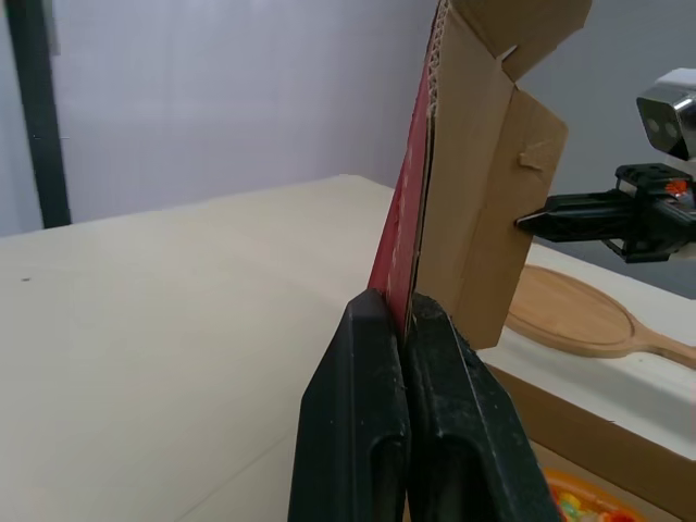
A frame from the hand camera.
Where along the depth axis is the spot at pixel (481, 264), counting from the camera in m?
0.281
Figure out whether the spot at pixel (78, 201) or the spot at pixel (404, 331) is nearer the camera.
spot at pixel (404, 331)
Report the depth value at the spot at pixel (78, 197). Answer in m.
0.696
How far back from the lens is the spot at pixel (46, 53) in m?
0.595
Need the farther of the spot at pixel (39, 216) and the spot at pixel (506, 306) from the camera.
spot at pixel (39, 216)
